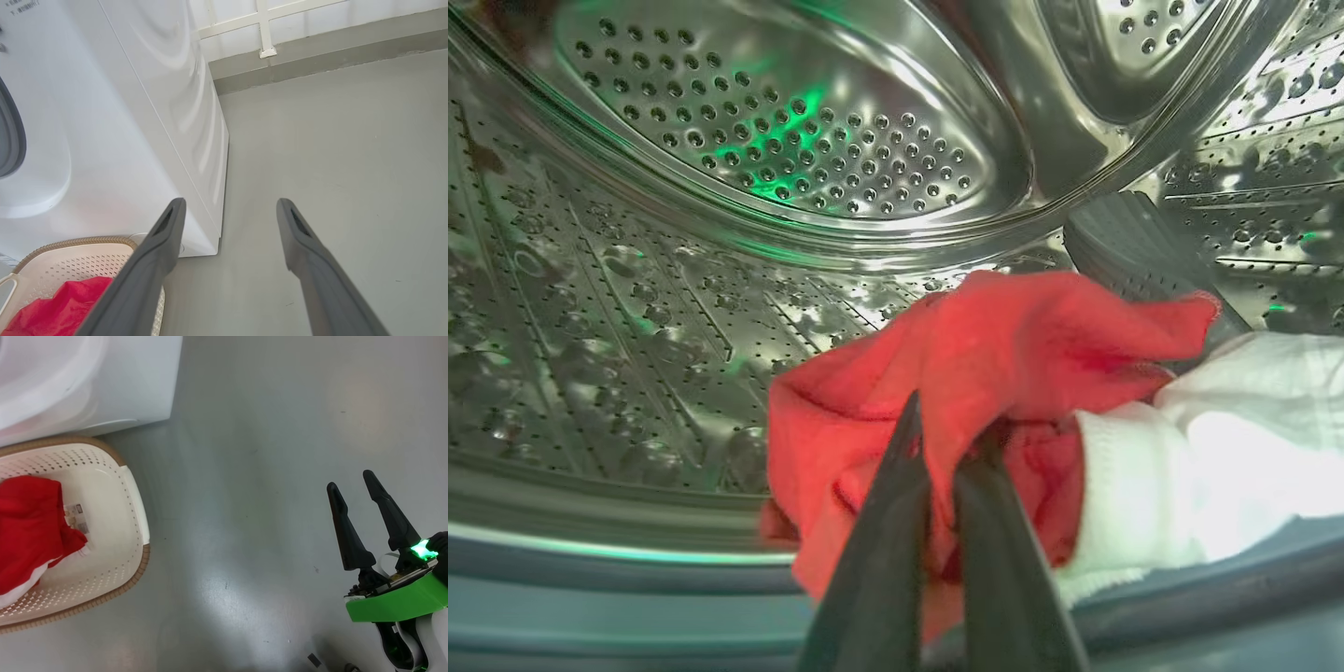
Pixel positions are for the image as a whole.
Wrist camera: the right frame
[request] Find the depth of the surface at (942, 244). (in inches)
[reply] That's 14.4 in.
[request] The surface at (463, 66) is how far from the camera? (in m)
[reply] 0.268 m from the camera.
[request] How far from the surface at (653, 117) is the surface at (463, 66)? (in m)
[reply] Close to 0.096 m.
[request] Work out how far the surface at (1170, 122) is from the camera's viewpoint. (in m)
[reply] Maybe 0.283 m.
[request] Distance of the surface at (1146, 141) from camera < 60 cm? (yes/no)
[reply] Yes.
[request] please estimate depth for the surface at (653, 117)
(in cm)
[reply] It's 30.9 cm away.
